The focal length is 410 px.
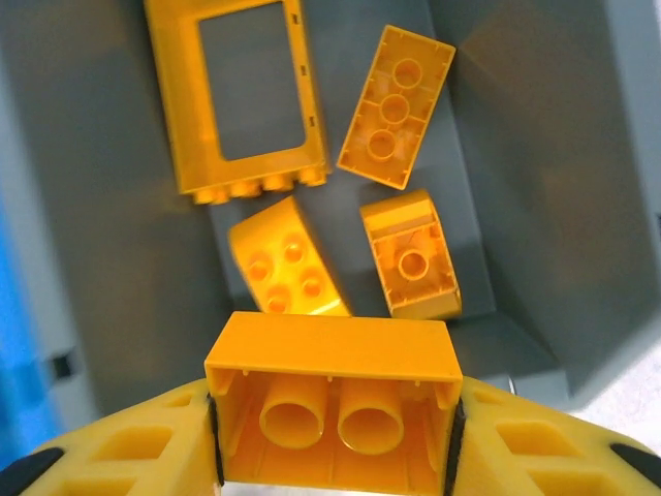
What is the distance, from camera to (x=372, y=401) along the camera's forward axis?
3.07 inches

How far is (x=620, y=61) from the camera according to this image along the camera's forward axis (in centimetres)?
8.6

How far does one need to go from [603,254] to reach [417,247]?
7.9cm

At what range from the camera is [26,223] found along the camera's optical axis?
93mm

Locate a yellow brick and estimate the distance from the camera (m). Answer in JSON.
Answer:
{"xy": [333, 394], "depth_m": 0.086}

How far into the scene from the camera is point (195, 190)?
177 mm

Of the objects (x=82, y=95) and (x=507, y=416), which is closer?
(x=507, y=416)

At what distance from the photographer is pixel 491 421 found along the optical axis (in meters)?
0.069

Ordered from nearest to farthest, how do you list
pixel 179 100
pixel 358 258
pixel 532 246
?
pixel 532 246
pixel 179 100
pixel 358 258

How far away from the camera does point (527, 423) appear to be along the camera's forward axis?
2.71 inches

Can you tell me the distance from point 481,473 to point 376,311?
0.457ft

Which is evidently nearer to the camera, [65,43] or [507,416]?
[507,416]

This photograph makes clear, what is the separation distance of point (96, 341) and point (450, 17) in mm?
178

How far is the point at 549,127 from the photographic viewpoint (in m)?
0.117

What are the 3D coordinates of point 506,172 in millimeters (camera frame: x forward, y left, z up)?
(153, -68, 29)

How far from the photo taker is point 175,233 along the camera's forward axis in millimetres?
161

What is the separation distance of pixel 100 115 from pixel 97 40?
2.9 centimetres

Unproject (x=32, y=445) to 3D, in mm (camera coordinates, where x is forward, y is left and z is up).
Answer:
(100, 73, -49)

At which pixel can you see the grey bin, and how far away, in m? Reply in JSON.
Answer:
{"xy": [537, 155], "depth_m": 0.128}
